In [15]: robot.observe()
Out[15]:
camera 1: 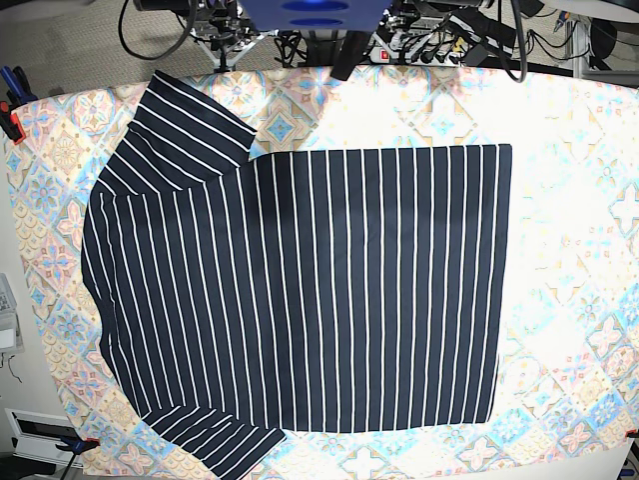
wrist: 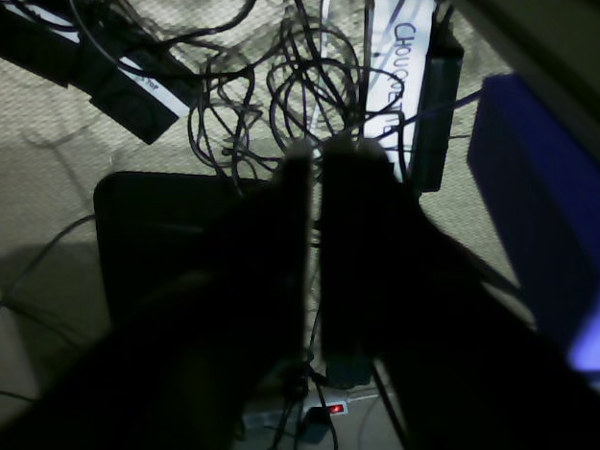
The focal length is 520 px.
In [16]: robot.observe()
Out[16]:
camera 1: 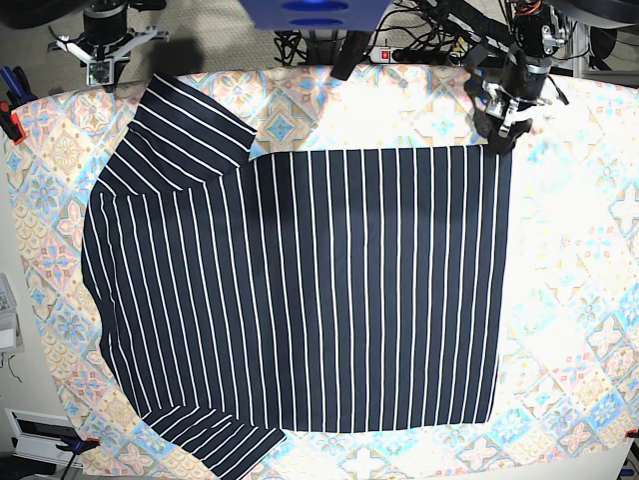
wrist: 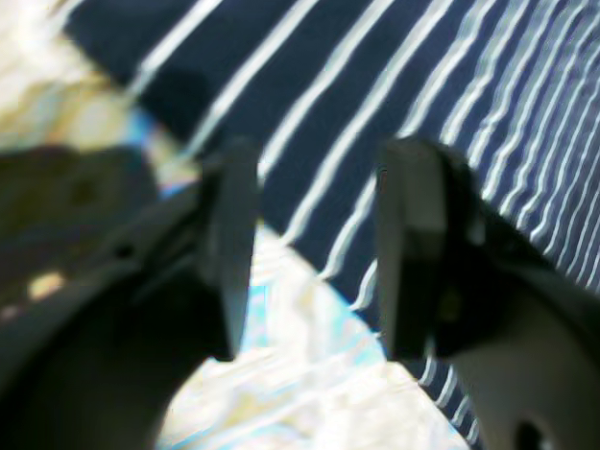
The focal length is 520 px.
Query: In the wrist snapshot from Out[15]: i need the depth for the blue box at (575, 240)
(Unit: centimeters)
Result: 13.2 cm
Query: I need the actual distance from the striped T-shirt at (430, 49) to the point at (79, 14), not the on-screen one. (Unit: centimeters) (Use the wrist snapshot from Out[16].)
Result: 17.2 cm
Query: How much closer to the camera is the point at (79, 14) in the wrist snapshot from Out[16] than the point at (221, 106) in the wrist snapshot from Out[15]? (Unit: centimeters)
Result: 57.2 cm
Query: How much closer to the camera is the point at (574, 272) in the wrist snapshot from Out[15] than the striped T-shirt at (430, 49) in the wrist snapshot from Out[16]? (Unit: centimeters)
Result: 12.7 cm
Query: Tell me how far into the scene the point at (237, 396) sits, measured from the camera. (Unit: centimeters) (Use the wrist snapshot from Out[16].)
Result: 20.0 cm
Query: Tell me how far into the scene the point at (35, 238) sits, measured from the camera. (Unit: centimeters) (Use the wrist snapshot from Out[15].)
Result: 87.2 cm
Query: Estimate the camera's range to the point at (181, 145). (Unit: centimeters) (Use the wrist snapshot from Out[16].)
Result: 17.3 cm
